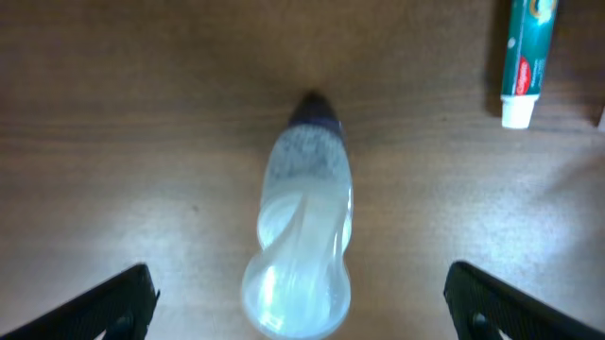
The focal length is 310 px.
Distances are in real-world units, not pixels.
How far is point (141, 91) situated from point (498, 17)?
0.270 metres

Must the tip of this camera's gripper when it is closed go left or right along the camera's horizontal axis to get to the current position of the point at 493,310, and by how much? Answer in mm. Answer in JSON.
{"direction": "right", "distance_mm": 47}

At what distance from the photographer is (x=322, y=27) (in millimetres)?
219

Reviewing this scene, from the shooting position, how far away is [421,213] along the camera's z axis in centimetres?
26.4

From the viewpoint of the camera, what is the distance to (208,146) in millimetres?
259

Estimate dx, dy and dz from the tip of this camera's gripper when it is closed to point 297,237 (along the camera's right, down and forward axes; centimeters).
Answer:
(-0.1, -1.0, 1.2)

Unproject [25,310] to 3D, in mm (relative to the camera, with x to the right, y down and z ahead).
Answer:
(-320, 161, 351)

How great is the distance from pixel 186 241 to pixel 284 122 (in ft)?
0.501

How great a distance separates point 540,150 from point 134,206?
350mm

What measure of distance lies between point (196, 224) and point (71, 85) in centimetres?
15.5

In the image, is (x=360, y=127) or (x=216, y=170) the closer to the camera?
(x=360, y=127)

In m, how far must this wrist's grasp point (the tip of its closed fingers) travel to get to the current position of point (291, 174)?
0.054

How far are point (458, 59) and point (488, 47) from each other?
0.021 metres

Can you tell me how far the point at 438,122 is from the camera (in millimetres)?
236

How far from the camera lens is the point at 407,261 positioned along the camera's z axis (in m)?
0.283

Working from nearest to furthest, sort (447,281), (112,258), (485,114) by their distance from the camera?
(447,281) < (485,114) < (112,258)

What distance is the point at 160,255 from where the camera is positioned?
0.305m

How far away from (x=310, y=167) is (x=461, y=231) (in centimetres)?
19.4

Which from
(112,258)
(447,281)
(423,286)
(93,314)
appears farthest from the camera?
(112,258)

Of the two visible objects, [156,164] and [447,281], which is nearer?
[447,281]

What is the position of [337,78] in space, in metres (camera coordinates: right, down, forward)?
(0.026, -0.069, 0.230)

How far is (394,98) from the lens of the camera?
0.762ft

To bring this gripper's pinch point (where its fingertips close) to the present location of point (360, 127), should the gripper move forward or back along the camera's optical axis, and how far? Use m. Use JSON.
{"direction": "forward", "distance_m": 0.147}

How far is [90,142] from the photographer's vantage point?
267 millimetres

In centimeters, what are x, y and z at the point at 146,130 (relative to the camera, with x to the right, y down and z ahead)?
(-13.3, -3.4, 25.9)

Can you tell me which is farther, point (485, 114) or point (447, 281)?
point (485, 114)

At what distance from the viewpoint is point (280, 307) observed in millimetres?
99
